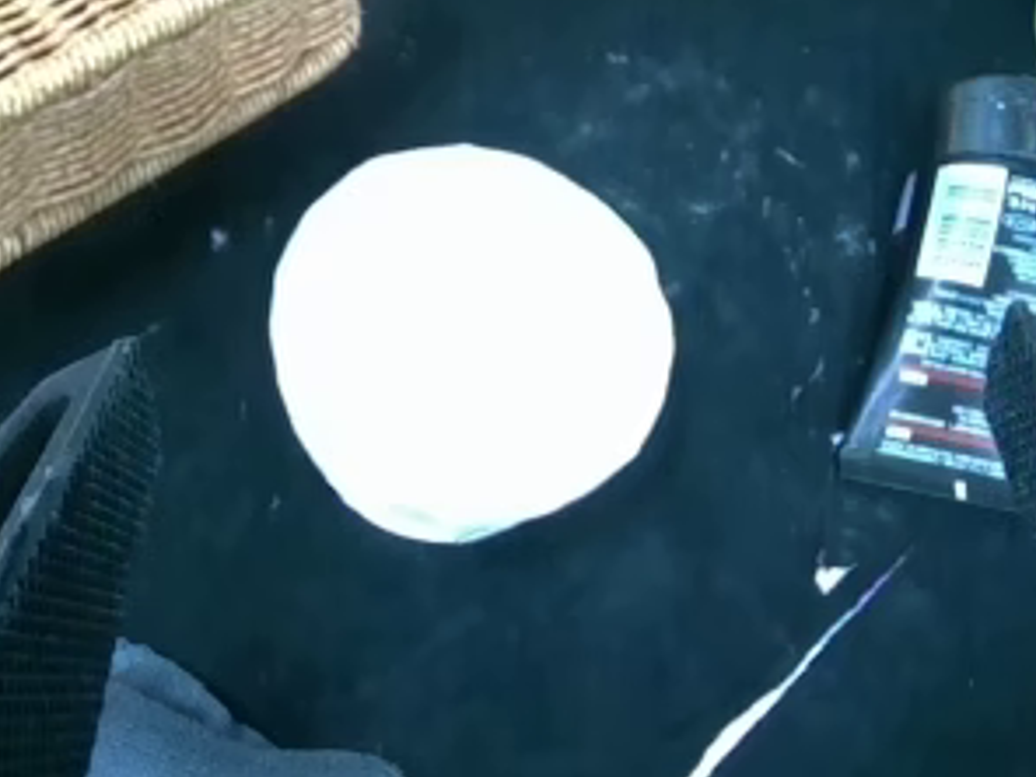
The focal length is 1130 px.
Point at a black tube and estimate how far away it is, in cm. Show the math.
Location: (985, 232)
Edge pixels: (929, 492), (1029, 77)
Span in the image = sqrt((1029 - 929)^2 + (492 - 77)^2) = 427 px
Physical span ≈ 12.9 cm
Distance = focal length * physical span / span in the image = 1130 * 12.9 / 427 = 34.1 cm
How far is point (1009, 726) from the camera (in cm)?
31.9
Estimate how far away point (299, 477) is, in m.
0.306
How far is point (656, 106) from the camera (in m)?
0.370
